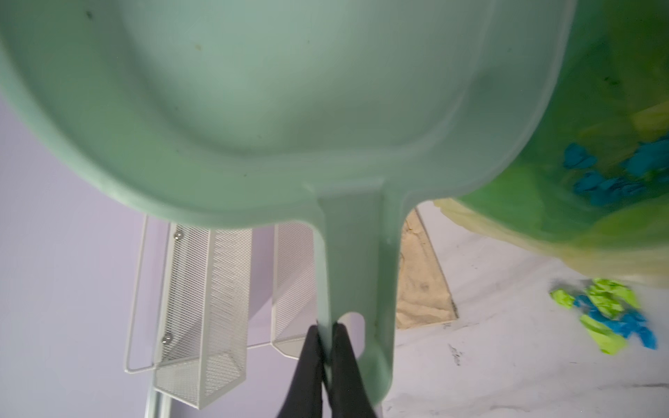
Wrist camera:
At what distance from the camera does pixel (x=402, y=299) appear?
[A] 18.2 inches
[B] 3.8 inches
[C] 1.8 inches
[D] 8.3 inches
A

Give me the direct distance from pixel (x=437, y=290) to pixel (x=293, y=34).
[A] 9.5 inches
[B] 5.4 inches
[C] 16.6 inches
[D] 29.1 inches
C

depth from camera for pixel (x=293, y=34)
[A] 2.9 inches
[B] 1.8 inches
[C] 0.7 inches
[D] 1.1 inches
A

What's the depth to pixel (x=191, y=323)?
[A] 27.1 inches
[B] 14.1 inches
B

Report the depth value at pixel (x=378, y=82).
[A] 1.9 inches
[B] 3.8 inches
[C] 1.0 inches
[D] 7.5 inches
B

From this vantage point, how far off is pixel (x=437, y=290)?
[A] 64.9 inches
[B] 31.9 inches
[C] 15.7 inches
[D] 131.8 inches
C

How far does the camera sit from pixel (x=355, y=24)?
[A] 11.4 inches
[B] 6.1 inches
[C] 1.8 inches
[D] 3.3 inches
D

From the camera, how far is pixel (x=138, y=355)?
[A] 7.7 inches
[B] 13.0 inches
B

